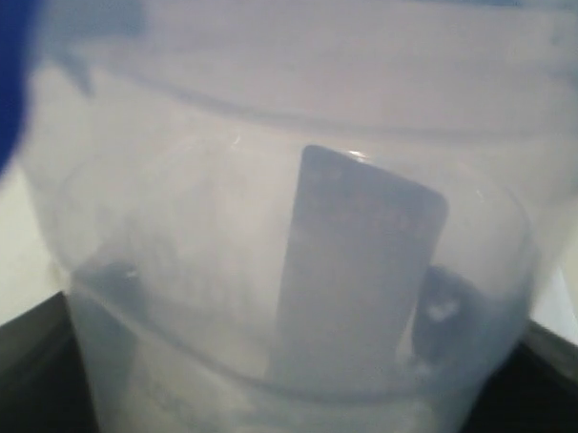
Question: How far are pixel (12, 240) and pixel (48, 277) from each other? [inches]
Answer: Approximately 1.6 in

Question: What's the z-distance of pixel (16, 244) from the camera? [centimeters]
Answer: Approximately 25.3 cm

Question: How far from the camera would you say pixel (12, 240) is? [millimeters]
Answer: Approximately 255 mm

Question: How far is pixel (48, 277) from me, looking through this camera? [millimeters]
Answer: Approximately 234 mm

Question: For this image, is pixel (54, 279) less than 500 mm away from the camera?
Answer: Yes

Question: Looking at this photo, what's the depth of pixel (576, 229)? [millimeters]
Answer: Approximately 297 mm

